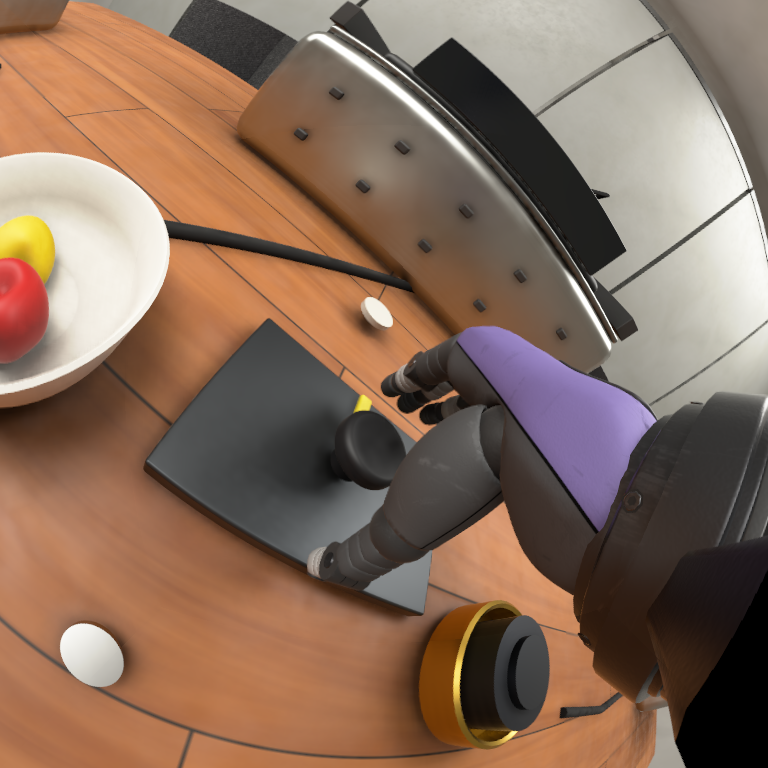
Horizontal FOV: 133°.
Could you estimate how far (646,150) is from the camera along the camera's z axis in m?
0.94

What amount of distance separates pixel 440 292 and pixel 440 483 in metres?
0.39

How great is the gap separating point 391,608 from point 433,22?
6.121ft

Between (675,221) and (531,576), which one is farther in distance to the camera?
(675,221)

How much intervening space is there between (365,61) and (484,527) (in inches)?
21.30

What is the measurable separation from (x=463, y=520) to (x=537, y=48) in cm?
180.3

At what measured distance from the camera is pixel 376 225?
0.39 m

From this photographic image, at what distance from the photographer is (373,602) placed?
164 millimetres

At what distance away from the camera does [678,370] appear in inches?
62.32

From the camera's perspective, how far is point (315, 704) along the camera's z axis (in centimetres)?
10.7

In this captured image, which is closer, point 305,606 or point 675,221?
point 305,606

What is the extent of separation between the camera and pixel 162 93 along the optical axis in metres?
0.27

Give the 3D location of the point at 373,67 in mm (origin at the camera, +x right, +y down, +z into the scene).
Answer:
(-13, -378, 265)

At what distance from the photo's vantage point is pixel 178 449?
4.99 inches

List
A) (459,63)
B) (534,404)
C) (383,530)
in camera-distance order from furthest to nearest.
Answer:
(459,63) > (383,530) > (534,404)

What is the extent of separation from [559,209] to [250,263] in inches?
14.46

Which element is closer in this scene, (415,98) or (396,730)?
(396,730)

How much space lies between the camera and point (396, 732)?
0.12 m

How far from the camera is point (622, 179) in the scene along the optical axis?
107.5cm

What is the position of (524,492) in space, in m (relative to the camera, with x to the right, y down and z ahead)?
(0.029, 0.023, 0.062)

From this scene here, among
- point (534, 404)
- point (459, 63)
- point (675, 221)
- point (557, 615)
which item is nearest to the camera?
point (534, 404)

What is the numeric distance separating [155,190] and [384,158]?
26.0 cm

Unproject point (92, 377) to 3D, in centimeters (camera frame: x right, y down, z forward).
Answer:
(-14.4, -0.3, 11.8)
